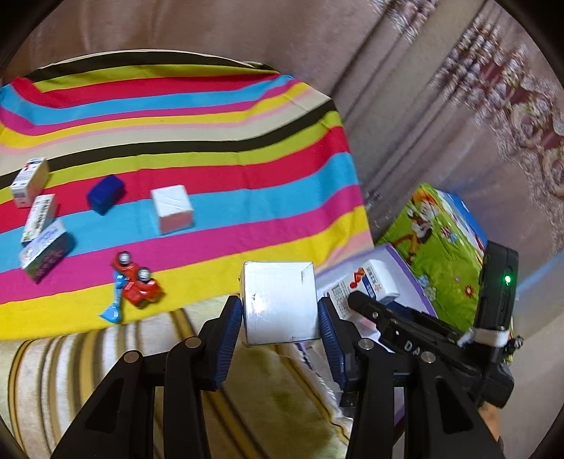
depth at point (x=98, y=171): 9 inches
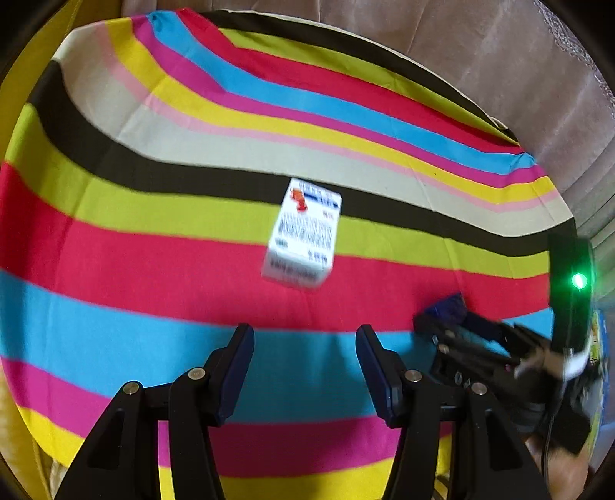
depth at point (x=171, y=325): 5 inches
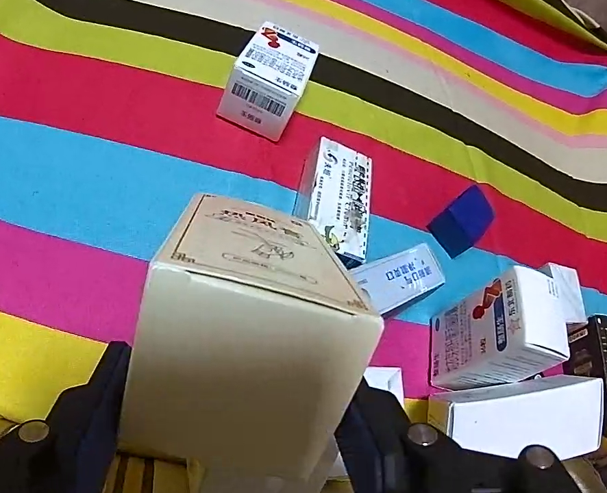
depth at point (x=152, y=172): 8 inches
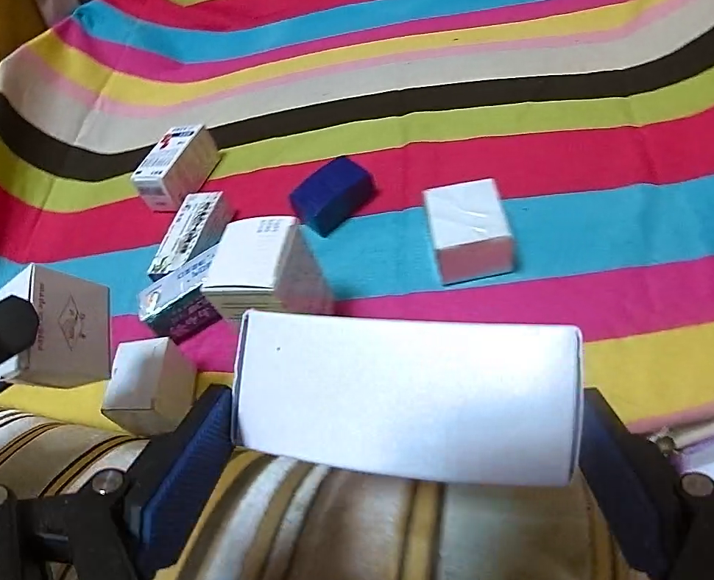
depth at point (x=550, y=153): 11 inches
